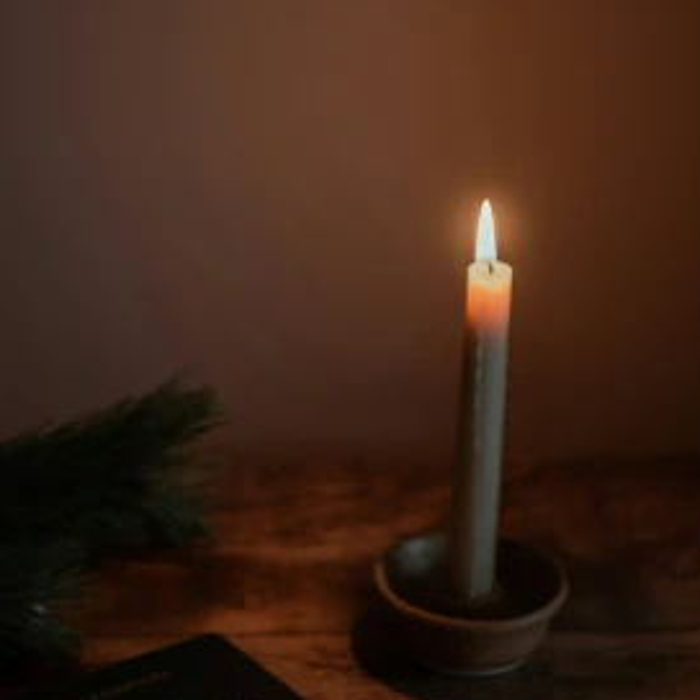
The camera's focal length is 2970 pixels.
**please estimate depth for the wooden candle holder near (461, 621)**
About 1.25 m.

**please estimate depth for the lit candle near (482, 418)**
It's about 1.26 m away.

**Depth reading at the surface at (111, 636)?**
Its depth is about 1.31 m.

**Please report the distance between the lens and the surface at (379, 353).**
1.50 m, roughly.

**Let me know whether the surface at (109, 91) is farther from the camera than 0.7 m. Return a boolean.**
true

